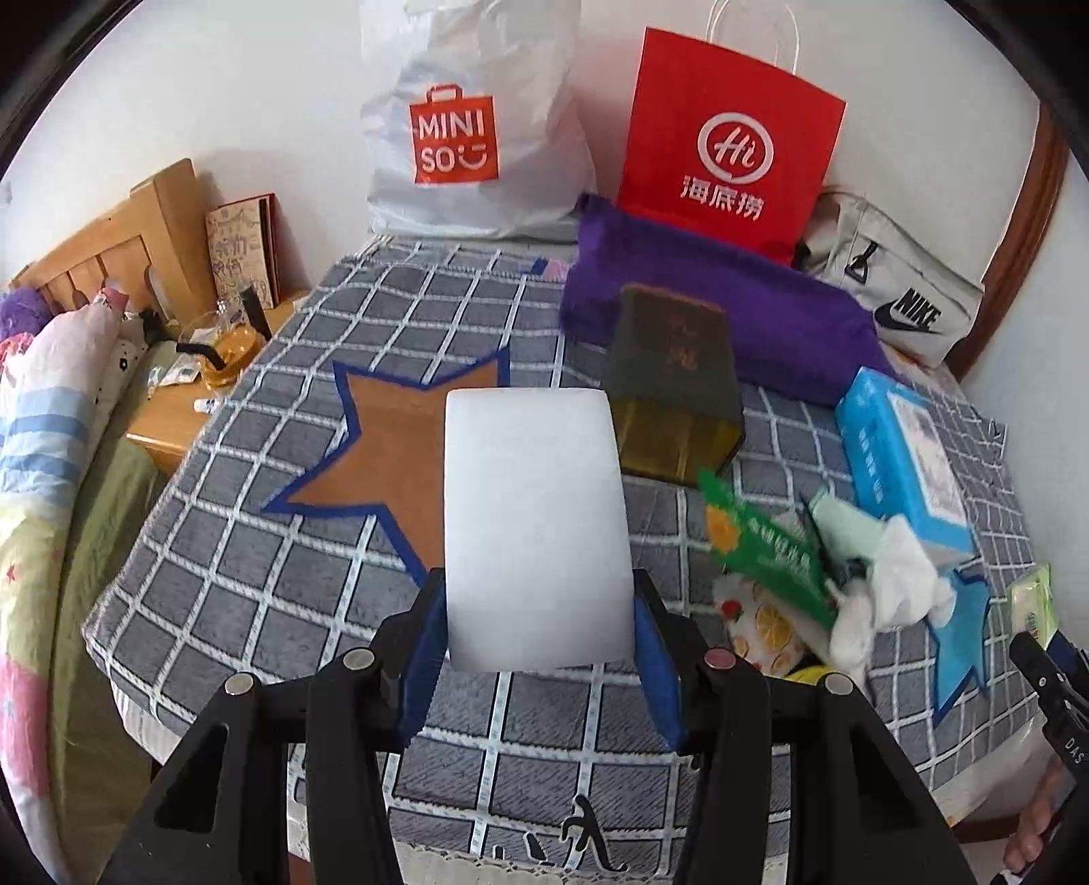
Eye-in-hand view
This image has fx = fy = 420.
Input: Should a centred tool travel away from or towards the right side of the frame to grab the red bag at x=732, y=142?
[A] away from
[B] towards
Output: B
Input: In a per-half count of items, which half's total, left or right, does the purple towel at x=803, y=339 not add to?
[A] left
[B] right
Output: A
